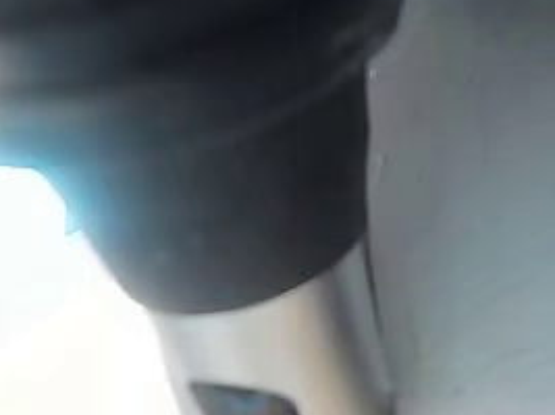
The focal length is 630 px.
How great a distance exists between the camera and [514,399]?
8.2 centimetres

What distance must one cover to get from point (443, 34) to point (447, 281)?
0.113 ft

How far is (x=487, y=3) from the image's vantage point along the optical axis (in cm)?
8.5

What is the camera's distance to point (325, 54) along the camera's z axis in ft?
0.20

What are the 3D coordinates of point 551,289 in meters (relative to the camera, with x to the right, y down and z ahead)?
(0.037, 0.011, 0.080)

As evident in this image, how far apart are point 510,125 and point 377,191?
20 millimetres

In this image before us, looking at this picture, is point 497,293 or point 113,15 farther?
point 497,293

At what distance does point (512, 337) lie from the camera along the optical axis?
8.1 cm

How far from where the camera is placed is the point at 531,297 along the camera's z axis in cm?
8.0

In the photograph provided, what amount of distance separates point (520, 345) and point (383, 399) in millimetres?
20

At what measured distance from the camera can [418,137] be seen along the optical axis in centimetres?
8.4

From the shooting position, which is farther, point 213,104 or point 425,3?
point 425,3

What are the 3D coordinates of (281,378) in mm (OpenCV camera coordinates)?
(1, 20, 75)

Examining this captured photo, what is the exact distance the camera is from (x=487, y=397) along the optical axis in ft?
0.27

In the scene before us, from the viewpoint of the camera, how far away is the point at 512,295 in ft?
0.27

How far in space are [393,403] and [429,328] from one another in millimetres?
11

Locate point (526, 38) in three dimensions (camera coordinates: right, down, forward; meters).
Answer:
(0.034, -0.024, 0.082)

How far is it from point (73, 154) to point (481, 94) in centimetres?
5.1

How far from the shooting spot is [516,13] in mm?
83

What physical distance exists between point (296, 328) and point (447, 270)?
24 millimetres
